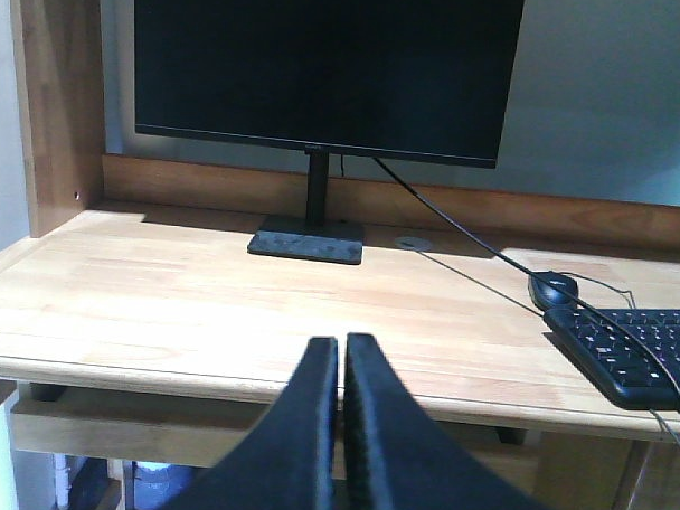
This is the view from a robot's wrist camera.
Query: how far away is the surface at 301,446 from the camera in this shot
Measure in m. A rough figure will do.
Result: About 0.08 m
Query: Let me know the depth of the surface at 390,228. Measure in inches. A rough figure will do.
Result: About 39 in
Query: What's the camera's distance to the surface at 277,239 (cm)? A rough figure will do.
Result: About 87 cm
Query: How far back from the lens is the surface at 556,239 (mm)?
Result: About 1010 mm
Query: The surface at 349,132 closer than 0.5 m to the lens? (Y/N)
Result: N
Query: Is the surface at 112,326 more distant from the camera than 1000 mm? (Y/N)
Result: N
